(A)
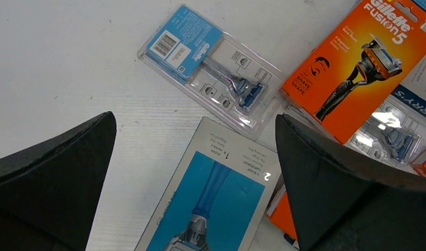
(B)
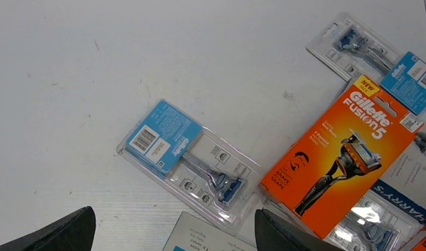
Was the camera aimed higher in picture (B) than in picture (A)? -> yes
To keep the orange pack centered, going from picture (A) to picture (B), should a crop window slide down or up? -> down
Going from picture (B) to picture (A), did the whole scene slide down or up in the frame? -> up
